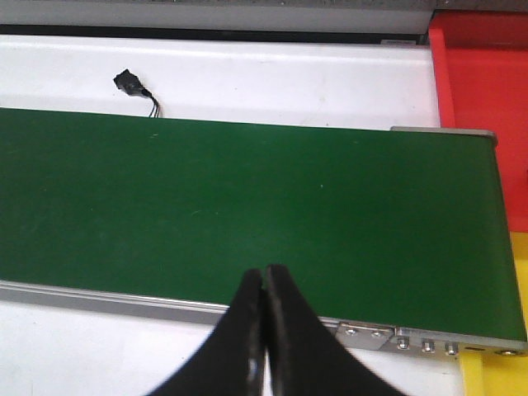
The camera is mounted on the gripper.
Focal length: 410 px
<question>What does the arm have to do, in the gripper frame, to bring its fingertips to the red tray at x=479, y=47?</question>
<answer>right: 22.7 cm, up: 5.8 cm, forward: 36.6 cm</answer>
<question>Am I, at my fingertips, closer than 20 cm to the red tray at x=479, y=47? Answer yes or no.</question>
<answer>no</answer>
